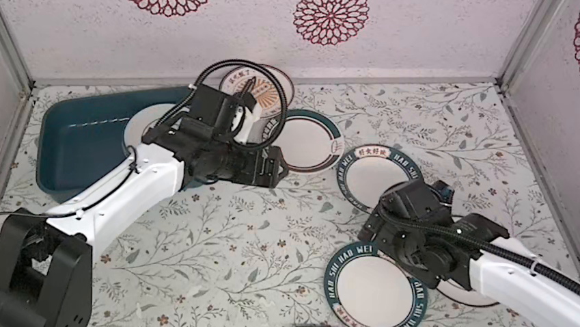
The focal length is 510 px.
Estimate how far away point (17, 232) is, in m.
0.485
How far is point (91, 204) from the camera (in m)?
0.524
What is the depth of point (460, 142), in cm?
113.7
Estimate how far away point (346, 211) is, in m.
1.013
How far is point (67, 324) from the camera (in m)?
0.488
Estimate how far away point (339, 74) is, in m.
1.290
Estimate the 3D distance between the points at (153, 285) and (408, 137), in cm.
63.8
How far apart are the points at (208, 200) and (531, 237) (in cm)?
63.3
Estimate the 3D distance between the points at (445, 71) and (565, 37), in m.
0.272
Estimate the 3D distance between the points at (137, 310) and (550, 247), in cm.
77.9
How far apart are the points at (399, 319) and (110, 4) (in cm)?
86.0
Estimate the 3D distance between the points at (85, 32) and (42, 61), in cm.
15.3
